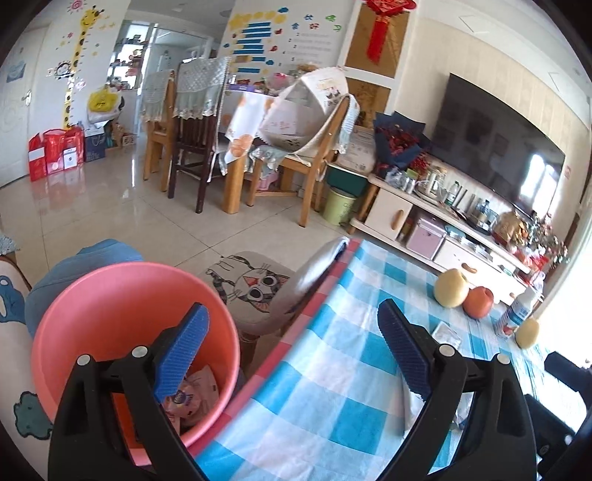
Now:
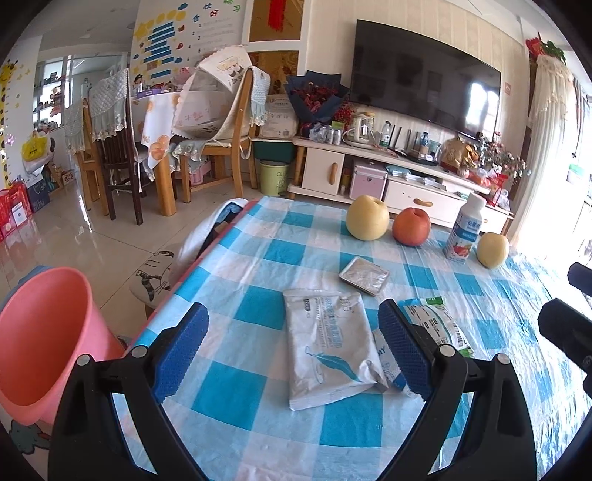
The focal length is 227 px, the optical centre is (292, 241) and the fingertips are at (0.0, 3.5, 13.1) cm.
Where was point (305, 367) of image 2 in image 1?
[415, 408]
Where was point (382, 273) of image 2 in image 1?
[457, 339]
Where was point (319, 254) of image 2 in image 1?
[414, 312]
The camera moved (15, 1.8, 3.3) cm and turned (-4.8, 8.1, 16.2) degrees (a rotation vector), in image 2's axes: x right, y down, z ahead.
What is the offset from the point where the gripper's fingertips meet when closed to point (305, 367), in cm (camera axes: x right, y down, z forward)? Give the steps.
In image 1: (415, 408)
Lens distortion: too large to triangulate
Depth ≈ 18.3 cm
Right of the camera ≈ 1.1 cm
Down from the camera ≈ 11.4 cm
From the fingertips = (right, down, depth) - fingertips = (1.1, 11.4, 18.3) - (0.0, 3.5, 13.1) = (1.1, 7.9, 5.2) cm
Would the fingertips close on that exact spot? no
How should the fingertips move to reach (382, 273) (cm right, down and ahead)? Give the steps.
In image 1: (457, 339)
Lens distortion: too large to triangulate
Depth ≈ 31.1 cm
Right of the camera ≈ 13.0 cm
Down from the camera ≈ 4.7 cm
From the fingertips = (right, down, depth) - fingertips = (13.0, 4.7, 31.1) - (0.0, 3.5, 13.1) = (13.0, 1.2, 18.0) cm
Would the fingertips close on that exact spot? no
